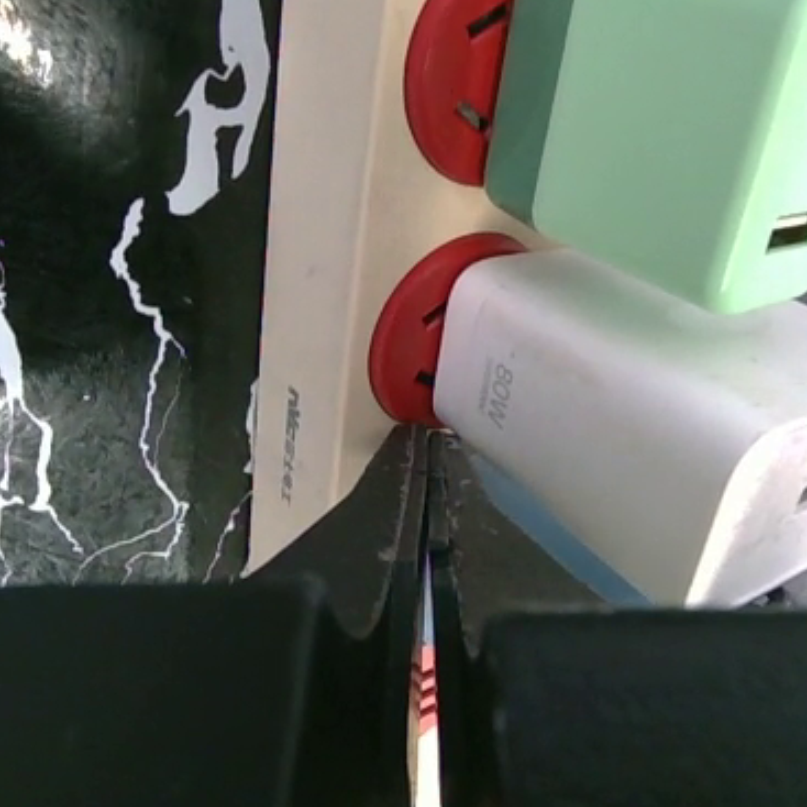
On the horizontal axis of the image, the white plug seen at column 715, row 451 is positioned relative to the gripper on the right.
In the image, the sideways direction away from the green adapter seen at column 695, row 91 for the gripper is left.
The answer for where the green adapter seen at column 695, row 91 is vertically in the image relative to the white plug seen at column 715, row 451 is up.
